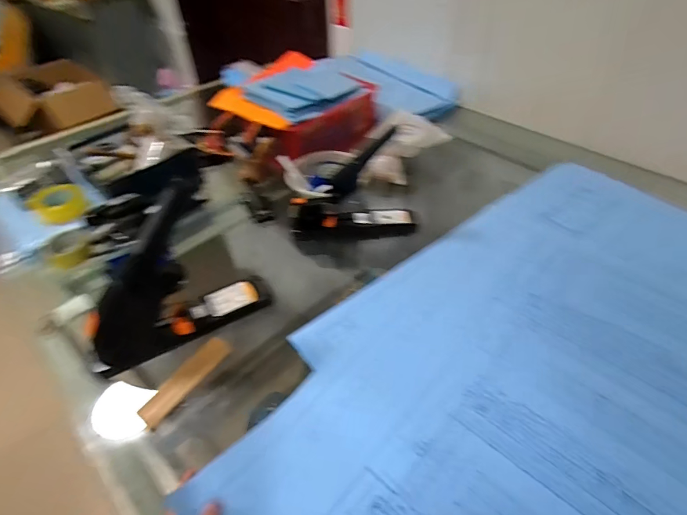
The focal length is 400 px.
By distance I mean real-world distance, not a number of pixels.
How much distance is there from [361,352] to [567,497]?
13.81 inches

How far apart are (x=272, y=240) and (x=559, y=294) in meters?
1.402

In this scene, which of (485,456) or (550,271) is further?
(550,271)

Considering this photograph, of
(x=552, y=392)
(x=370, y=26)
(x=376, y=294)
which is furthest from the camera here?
(x=370, y=26)

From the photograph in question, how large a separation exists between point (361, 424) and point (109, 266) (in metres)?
0.596

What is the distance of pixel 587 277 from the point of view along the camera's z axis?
0.793m

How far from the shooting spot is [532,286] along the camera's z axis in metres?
0.794

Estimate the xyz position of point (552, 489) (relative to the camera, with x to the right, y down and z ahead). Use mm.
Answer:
(280, 311, 539)

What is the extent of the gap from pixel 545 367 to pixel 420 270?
0.991 feet

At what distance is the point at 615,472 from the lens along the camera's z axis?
0.553m

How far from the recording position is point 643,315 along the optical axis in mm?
728

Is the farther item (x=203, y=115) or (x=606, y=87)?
(x=203, y=115)

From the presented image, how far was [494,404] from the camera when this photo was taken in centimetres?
63.0

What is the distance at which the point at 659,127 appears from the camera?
1.099m

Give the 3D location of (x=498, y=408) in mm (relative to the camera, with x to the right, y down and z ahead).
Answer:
(241, 234, 624)

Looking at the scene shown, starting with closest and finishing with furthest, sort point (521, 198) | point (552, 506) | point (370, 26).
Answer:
point (552, 506) < point (521, 198) < point (370, 26)

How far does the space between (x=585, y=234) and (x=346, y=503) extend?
0.747 m

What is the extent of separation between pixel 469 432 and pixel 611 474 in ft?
0.625

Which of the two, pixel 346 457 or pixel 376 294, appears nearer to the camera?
pixel 346 457

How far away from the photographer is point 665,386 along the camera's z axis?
0.644m

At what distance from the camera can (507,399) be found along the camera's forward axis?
635 mm

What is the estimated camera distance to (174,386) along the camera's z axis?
66.9 cm

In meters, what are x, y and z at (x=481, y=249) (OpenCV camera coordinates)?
(0.308, -0.019, 0.896)
